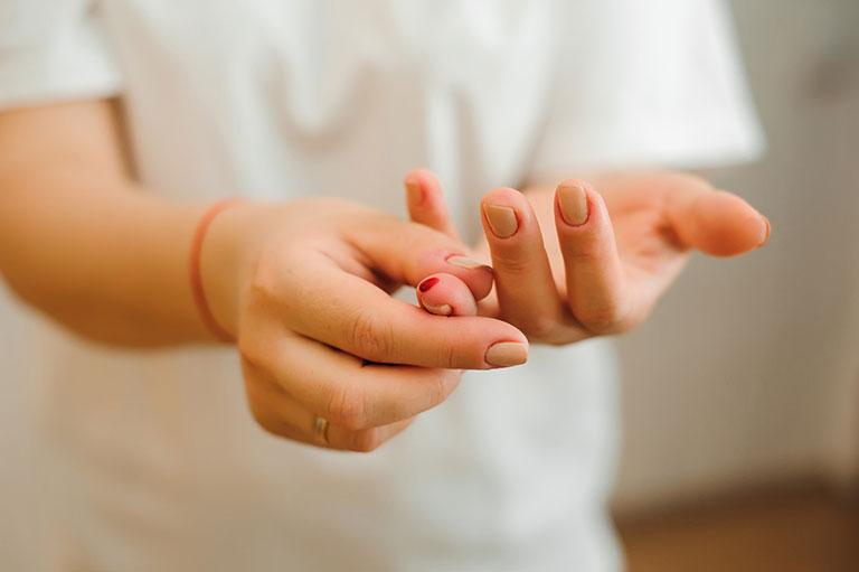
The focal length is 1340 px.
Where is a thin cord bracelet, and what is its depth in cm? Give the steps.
Pixel: (197, 269)
Opposite edges: (209, 331), (213, 203)
Apparent size = √((213 - 209)² + (331 - 203)²) = 128 px
Real size ≈ 5.3 cm
Distance from the camera = focal length × real size / apparent size = 1340 × 5.3 / 128 = 55.5 cm
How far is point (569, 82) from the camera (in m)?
0.647
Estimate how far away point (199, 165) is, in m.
0.627
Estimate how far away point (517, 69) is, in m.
0.626
